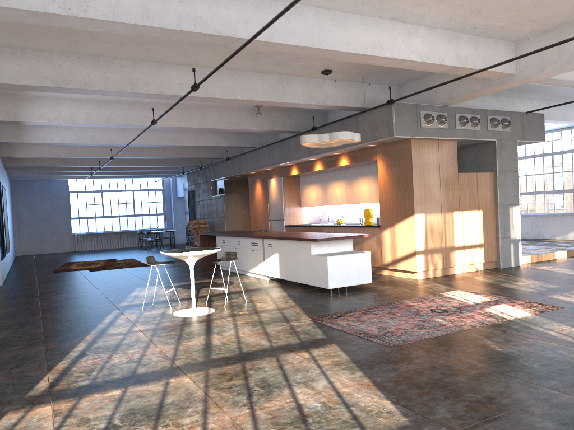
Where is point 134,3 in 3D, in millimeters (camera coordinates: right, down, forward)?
(-1797, -2302, 5124)

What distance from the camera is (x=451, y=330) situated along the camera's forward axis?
5620 millimetres

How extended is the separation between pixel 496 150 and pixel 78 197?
2111 centimetres

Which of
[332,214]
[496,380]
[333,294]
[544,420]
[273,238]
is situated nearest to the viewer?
[544,420]

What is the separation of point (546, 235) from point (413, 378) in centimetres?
1519

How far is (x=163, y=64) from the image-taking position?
8118 millimetres

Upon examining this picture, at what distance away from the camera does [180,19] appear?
5356mm

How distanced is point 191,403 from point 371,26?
519cm

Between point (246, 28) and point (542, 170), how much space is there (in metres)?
14.6

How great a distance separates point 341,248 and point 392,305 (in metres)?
2.17

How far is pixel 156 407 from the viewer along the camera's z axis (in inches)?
150

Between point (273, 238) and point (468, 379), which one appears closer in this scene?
point (468, 379)

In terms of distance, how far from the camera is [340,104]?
979cm

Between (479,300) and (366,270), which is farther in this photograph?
(366,270)

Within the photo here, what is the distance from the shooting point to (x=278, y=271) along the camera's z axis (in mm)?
9972

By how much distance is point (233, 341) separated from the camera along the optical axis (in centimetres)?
564

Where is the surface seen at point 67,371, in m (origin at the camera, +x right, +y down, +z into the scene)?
(-2.35, 1.42, 4.84)

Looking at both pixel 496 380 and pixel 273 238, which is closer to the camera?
pixel 496 380

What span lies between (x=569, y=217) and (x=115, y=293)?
47.0 ft

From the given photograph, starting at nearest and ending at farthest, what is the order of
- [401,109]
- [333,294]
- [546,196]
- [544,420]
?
1. [544,420]
2. [333,294]
3. [401,109]
4. [546,196]

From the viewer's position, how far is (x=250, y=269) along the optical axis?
1128 cm

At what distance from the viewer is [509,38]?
7749mm

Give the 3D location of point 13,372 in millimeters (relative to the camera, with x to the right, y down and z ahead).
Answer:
(-2909, 1450, 4898)
